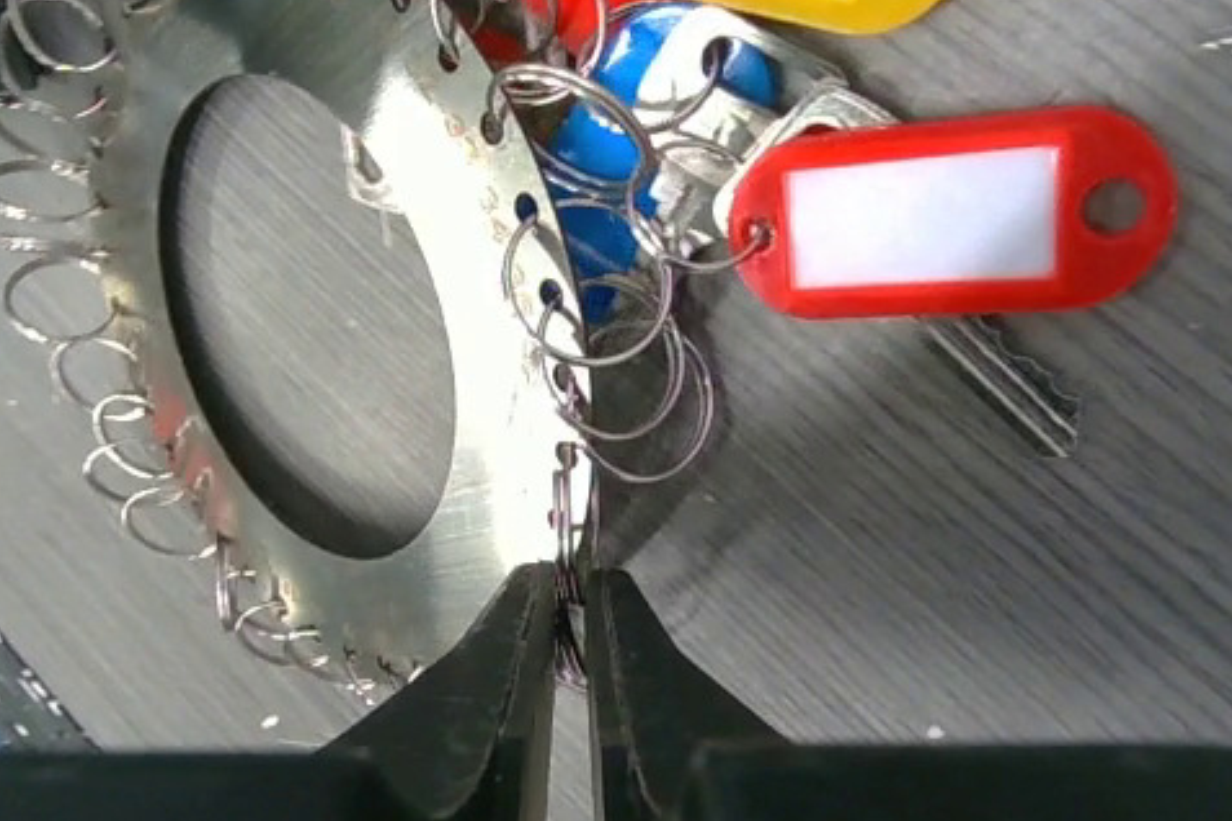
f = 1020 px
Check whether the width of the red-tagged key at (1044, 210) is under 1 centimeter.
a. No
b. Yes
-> a.
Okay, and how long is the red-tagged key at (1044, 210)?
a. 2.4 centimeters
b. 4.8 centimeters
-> b.
